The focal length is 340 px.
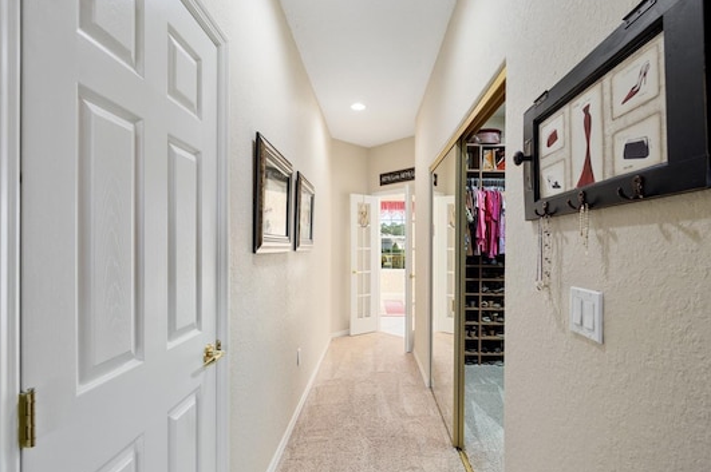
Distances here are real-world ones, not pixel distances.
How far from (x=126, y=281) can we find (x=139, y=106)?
0.44m

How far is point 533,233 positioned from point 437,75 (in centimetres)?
211

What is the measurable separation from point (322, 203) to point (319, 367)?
1.78m

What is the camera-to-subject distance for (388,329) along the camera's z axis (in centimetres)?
517

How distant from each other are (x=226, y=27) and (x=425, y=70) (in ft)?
6.52

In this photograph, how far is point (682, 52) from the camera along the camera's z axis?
0.51 meters

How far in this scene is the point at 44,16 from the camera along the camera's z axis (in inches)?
25.9

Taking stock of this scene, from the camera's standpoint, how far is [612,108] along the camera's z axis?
2.21 ft

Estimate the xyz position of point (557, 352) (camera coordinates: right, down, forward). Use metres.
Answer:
(0.55, 0.32, 0.88)

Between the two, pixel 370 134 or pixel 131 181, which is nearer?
pixel 131 181

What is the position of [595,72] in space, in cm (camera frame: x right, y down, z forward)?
(51, -35, 71)

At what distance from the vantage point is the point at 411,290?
4182 mm

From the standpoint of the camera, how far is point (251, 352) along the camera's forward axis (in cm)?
160

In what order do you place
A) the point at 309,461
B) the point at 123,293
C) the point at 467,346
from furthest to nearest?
the point at 467,346 > the point at 309,461 > the point at 123,293

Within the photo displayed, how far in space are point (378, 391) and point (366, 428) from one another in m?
0.64

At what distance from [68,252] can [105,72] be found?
0.40m

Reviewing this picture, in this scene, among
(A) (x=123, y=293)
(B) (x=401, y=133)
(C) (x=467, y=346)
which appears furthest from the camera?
(B) (x=401, y=133)

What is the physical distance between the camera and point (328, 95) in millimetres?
3476

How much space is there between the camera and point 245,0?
63.5 inches

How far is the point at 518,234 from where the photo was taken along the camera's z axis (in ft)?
3.75

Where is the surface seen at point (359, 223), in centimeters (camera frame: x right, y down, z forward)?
(8, -16, 494)

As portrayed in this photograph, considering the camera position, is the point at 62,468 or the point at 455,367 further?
the point at 455,367
